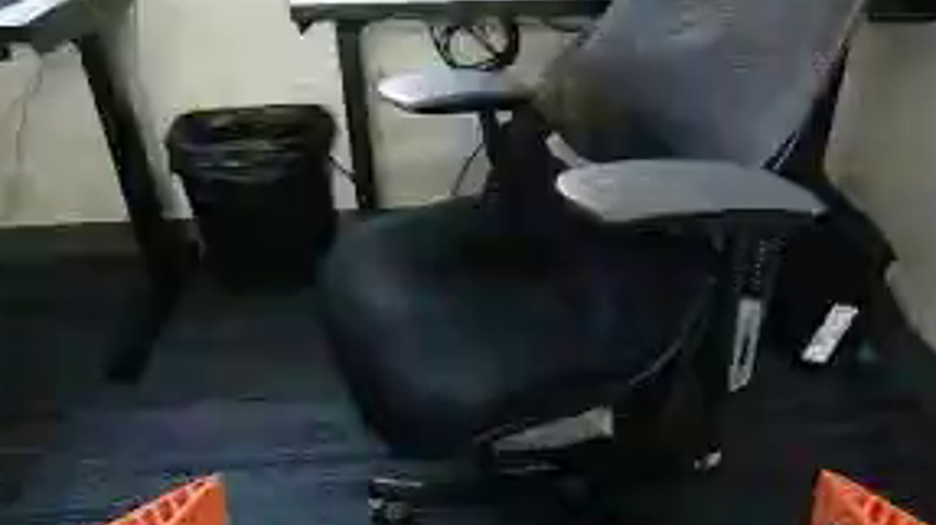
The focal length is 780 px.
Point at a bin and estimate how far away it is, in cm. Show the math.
Location: (259, 194)
Edges: (249, 105), (249, 288)
Apparent size = 288 - 105 = 183 px
Physical size: about 45.1 cm
Distance from the camera = focal length * physical size / apparent size = 780 * 45.1 / 183 = 192.2 cm
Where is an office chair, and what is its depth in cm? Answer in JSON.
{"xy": [526, 321], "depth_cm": 91.2}
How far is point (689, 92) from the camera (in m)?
0.894
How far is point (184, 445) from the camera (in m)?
1.511
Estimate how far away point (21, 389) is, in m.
1.657
